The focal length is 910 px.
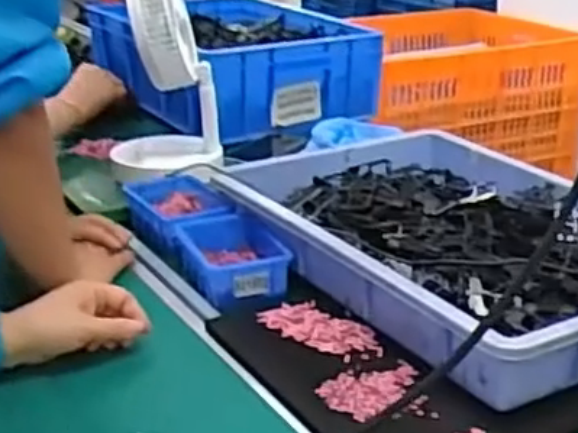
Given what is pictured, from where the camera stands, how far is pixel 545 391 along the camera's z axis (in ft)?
2.55

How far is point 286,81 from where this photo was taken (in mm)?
1436

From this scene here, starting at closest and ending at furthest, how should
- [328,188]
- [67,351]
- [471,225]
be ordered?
[67,351], [471,225], [328,188]

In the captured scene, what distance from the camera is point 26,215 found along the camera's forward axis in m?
0.85

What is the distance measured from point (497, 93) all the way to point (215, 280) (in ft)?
3.67

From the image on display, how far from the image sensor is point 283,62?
4.675 ft

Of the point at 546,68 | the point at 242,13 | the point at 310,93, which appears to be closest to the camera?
the point at 310,93

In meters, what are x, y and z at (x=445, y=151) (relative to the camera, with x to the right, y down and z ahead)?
(0.225, -0.094, 1.298)

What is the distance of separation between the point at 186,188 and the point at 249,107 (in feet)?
0.88

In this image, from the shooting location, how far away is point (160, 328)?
3.134 feet

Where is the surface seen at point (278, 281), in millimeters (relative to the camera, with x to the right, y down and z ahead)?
(-11, 72, 996)

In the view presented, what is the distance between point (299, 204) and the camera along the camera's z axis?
1094 millimetres

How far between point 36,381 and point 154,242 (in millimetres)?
276

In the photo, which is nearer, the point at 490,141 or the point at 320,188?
the point at 320,188

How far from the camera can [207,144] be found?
4.395 feet

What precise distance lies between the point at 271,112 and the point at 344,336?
0.64 meters

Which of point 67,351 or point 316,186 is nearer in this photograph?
point 67,351

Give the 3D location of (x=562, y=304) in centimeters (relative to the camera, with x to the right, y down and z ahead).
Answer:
(28.0, 9.0, 90.2)

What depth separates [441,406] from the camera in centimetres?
77.4

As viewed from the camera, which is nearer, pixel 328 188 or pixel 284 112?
pixel 328 188

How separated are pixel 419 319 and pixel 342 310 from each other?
161mm

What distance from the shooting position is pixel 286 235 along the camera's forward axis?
104.2 cm

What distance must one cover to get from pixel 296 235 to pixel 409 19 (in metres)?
1.30
